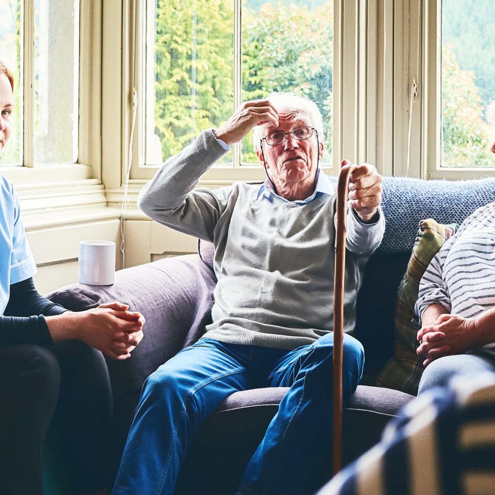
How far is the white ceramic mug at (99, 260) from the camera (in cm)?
224.8
